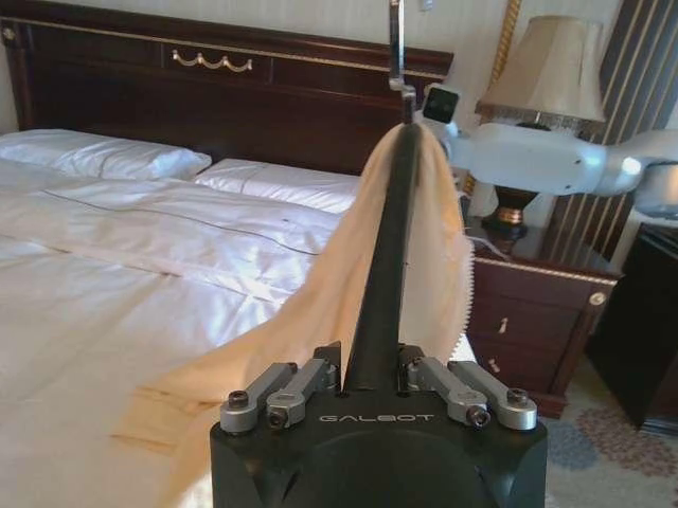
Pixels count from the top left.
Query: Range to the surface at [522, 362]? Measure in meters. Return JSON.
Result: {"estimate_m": 1.509}
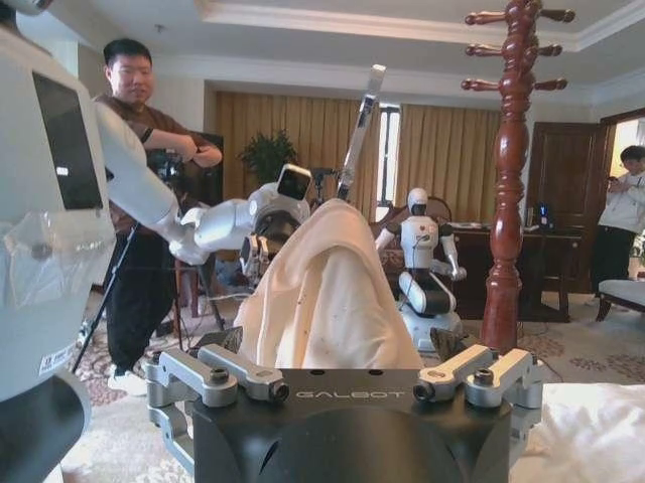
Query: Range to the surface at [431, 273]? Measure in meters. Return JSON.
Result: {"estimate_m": 3.080}
